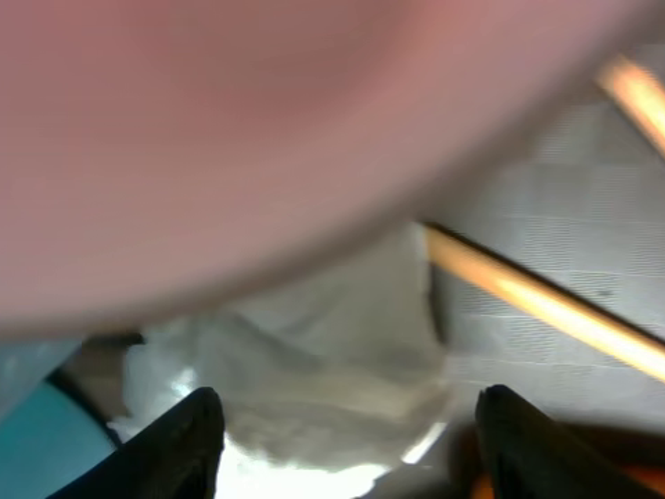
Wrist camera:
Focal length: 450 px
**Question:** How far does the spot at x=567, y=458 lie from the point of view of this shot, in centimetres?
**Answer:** 6.2 cm

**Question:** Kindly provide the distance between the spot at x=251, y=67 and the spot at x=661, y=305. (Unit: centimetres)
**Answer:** 11.4 cm

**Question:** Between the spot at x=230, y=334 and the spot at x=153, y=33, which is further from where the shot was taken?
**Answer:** the spot at x=230, y=334

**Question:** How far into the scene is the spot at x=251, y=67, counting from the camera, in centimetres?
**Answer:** 10.0 cm

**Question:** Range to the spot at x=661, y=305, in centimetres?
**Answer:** 10.8 cm

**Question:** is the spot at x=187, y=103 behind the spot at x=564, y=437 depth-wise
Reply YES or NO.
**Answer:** YES

